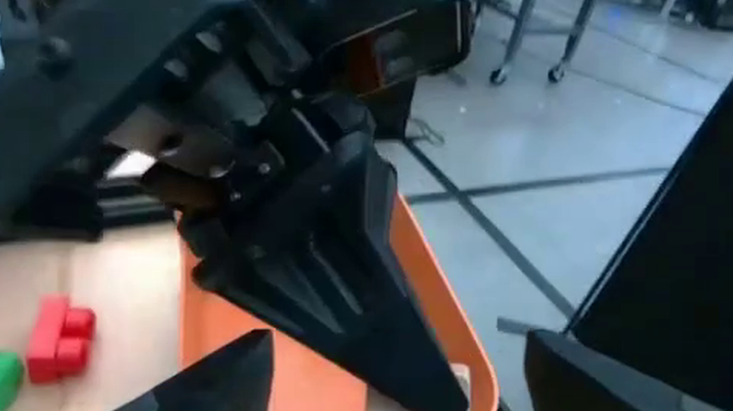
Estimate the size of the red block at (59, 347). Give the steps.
Real size ≈ 5.7 cm
Edge pixels: (51, 380), (69, 307)
Apparent size = √((69 - 51)² + (380 - 307)²) = 75 px
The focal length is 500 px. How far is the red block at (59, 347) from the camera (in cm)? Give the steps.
Distance from the camera = focal length × real size / apparent size = 500 × 5.7 / 75 = 38.0 cm
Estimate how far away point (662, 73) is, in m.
3.83
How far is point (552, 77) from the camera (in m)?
3.54
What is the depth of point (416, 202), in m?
2.16
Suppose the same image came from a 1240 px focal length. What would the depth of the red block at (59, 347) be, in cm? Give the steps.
Distance from the camera = focal length × real size / apparent size = 1240 × 5.7 / 75 = 94.2 cm
